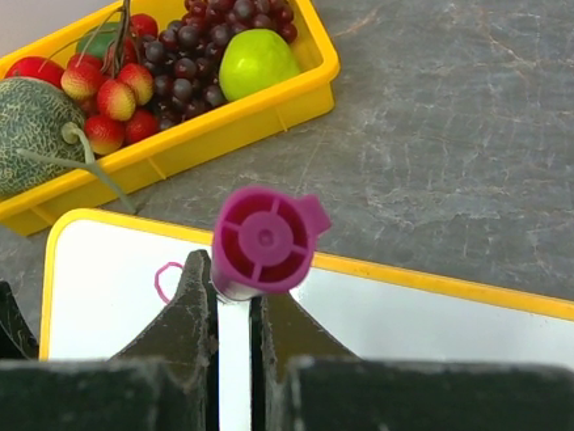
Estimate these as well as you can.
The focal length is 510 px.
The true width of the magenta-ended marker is 1.5 centimeters.
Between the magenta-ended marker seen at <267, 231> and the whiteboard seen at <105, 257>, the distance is 18.6 centimeters.
